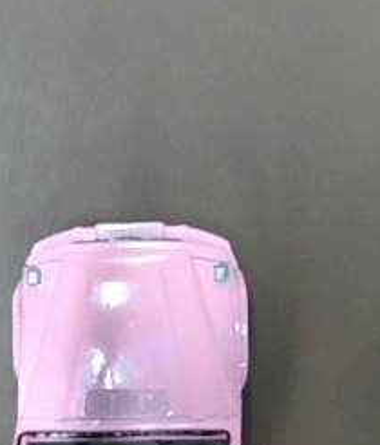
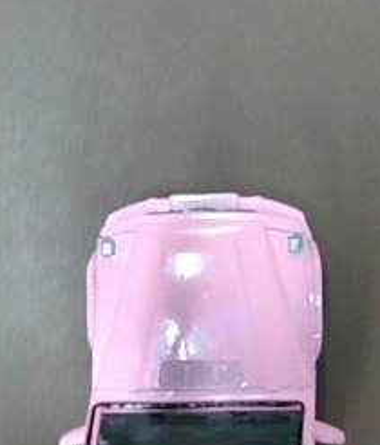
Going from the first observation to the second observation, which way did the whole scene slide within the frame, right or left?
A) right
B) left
A)
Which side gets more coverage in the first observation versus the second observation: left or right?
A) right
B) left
A)
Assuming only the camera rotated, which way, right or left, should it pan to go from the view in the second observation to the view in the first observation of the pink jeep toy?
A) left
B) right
B)
